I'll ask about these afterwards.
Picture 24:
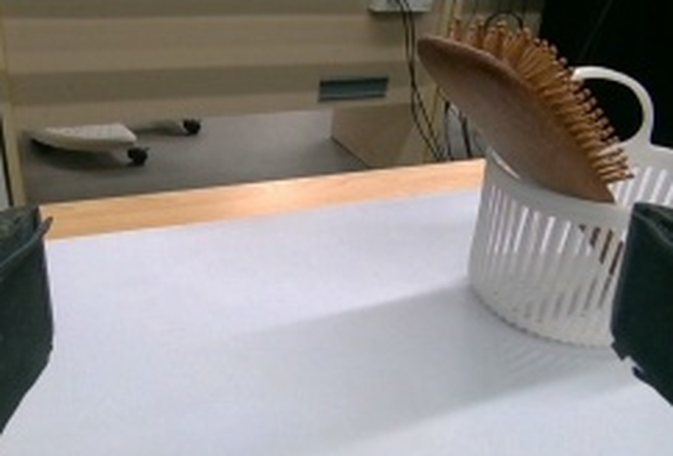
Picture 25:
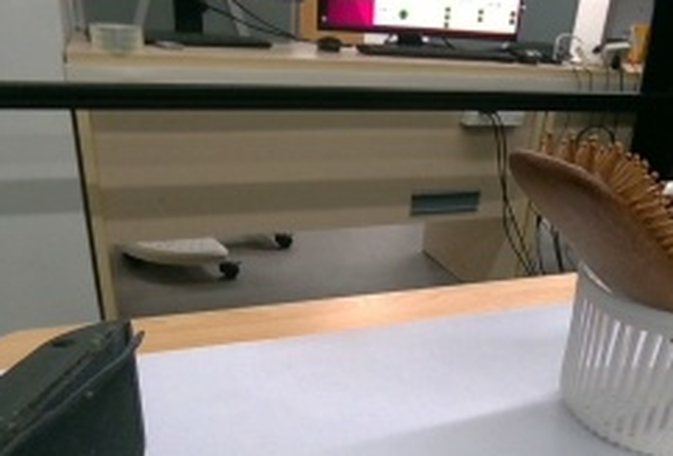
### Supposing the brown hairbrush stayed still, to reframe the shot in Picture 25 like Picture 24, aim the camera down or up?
Down

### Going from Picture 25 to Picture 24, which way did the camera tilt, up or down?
Down

